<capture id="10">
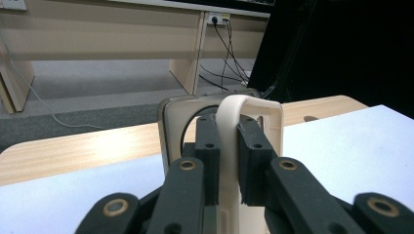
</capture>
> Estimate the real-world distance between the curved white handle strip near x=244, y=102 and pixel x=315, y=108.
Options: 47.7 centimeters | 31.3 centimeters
47.7 centimeters
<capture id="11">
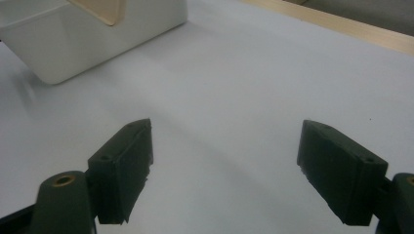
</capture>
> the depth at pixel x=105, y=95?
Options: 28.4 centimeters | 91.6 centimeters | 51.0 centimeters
28.4 centimeters
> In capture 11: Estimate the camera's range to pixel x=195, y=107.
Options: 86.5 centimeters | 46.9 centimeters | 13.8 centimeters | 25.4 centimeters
25.4 centimeters
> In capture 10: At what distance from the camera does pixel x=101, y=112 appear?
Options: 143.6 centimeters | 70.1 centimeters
143.6 centimeters
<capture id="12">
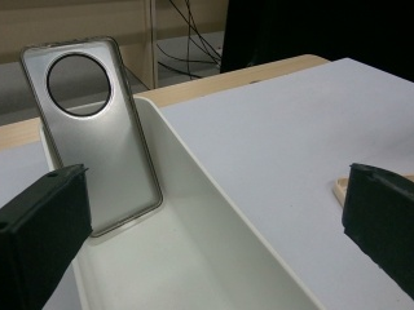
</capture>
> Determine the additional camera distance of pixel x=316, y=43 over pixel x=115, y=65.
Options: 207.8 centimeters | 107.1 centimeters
107.1 centimeters
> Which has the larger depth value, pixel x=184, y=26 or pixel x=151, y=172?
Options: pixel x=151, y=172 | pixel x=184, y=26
pixel x=184, y=26
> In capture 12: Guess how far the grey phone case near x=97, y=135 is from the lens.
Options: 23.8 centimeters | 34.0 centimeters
23.8 centimeters
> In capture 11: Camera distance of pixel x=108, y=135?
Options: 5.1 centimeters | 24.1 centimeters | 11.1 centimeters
24.1 centimeters
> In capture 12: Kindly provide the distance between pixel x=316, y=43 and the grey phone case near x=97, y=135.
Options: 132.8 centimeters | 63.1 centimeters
132.8 centimeters
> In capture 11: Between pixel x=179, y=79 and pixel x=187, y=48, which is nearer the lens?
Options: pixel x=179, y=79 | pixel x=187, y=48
pixel x=179, y=79
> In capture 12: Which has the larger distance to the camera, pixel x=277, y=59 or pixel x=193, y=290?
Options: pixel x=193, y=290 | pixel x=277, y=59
pixel x=277, y=59
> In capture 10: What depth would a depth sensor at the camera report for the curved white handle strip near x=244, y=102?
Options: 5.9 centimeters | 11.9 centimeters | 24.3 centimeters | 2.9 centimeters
11.9 centimeters
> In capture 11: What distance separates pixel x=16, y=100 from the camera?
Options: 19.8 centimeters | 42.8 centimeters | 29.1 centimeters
29.1 centimeters
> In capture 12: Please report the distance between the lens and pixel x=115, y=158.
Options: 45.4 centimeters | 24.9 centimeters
24.9 centimeters
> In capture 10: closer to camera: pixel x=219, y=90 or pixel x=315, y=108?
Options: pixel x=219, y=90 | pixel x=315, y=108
pixel x=315, y=108
